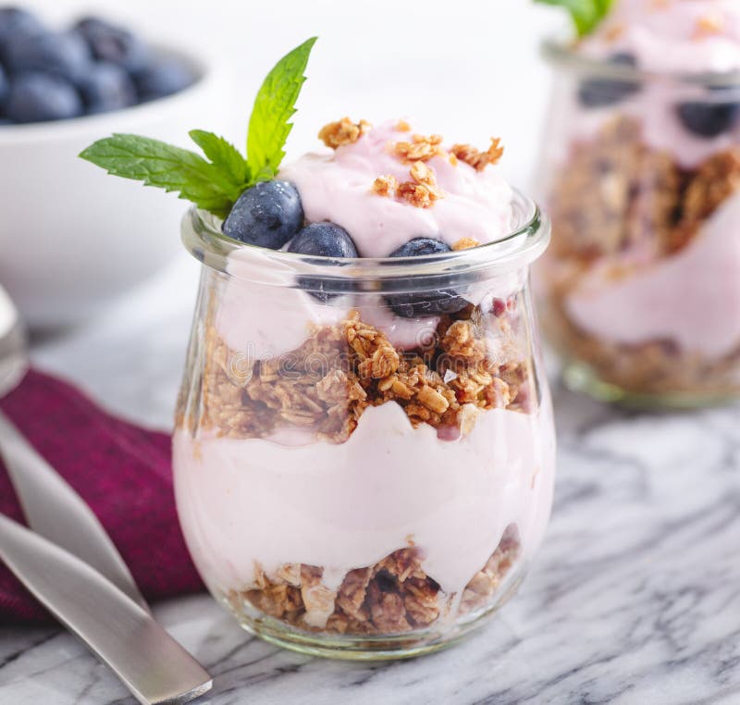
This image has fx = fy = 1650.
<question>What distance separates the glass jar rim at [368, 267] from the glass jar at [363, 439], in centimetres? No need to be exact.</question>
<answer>3 centimetres</answer>
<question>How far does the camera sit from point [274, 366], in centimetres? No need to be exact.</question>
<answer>31 centimetres</answer>
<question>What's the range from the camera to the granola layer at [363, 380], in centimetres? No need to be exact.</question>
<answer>31 centimetres</answer>
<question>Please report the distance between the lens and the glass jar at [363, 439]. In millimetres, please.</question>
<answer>310 millimetres</answer>
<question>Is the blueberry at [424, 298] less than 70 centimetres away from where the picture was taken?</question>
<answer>yes</answer>
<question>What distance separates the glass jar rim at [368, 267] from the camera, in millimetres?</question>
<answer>306 millimetres</answer>
